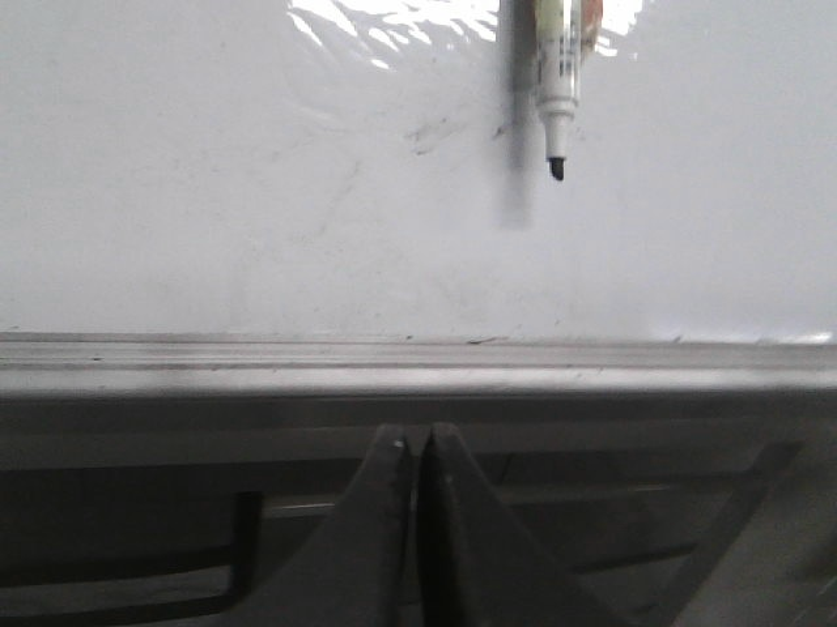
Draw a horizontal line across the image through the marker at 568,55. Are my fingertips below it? yes
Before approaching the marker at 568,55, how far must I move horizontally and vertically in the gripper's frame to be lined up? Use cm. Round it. 5 centimetres right, 7 centimetres up
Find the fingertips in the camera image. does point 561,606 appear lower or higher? lower
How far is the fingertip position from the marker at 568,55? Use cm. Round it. approximately 17 centimetres
